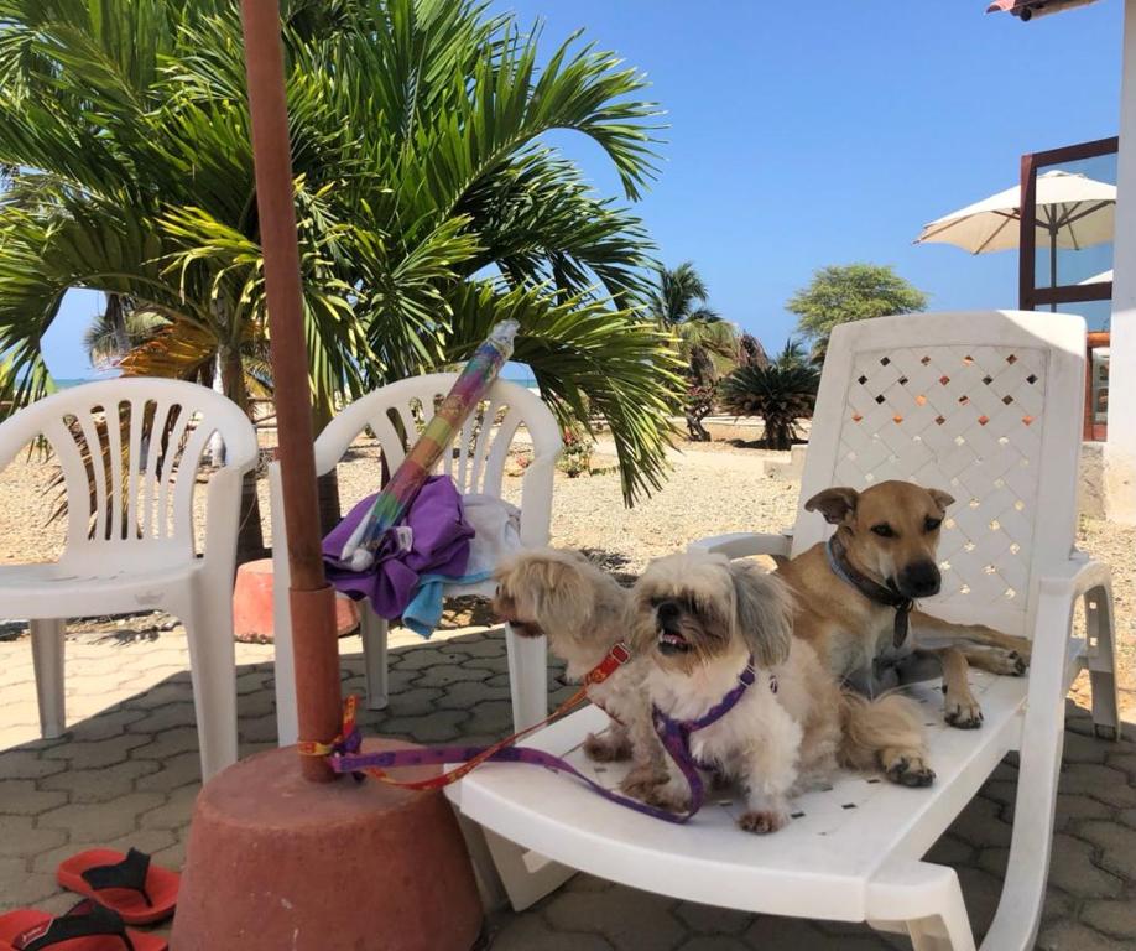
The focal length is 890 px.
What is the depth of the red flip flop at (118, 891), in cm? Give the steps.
Edges: (65, 859), (172, 916)
Physical size ≈ 35.8 cm
Size in pixels = √((172 − 65)² + (916 − 859)²) = 121 px
Depth = focal length × physical size ÷ size in pixels = 890 × 35.8 ÷ 121 = 263.3 cm
